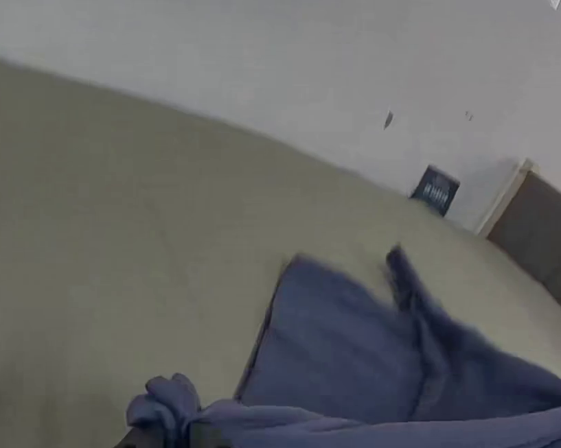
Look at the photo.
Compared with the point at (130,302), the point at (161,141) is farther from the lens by 35.0 cm.
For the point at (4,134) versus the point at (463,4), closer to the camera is the point at (4,134).
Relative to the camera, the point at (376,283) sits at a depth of 51.9 cm.
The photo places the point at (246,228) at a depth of 47.7 cm.
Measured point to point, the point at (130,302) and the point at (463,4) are 122.3 cm apart.
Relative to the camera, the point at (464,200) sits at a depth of 135.9 cm.
